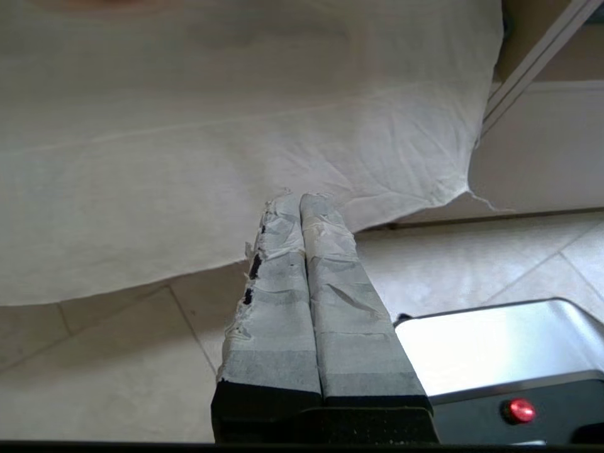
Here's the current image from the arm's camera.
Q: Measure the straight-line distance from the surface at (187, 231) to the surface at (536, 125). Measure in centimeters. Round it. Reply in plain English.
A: Going straight from the surface at (187, 231) to the surface at (536, 125) covers 48 cm.
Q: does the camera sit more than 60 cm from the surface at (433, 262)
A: yes
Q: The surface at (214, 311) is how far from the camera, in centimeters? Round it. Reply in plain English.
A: The distance from the camera to the surface at (214, 311) is 72 cm.
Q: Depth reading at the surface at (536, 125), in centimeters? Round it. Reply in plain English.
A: The z-distance from the camera to the surface at (536, 125) is 57 cm.
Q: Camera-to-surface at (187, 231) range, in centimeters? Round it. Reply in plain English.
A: The depth of the surface at (187, 231) is 41 cm.
